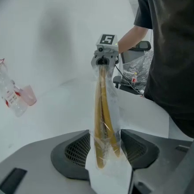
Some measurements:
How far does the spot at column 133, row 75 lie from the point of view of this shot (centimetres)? 81.3 centimetres
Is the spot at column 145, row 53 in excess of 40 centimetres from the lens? Yes
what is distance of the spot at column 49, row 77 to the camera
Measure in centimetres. 37.6 centimetres
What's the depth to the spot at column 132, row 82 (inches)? 33.7 inches
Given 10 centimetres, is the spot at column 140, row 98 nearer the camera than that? No
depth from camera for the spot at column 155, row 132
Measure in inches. 5.1 inches
